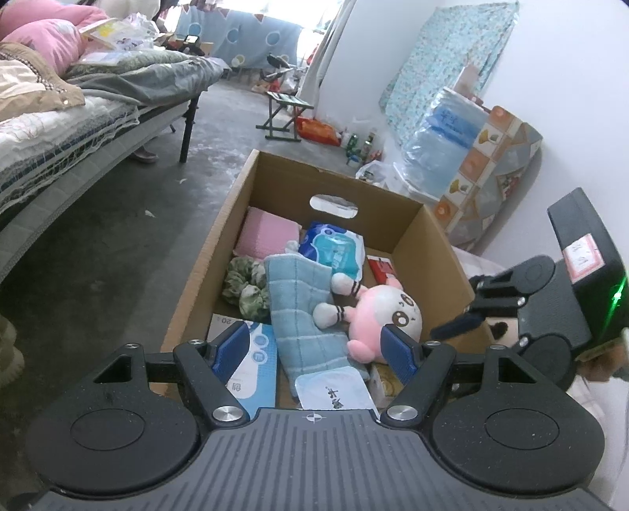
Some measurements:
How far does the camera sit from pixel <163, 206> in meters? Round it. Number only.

1.03

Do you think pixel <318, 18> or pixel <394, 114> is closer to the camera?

pixel <394, 114>

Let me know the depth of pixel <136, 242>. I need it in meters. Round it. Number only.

0.85

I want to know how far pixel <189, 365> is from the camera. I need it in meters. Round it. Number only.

0.08

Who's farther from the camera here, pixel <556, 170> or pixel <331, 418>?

pixel <556, 170>

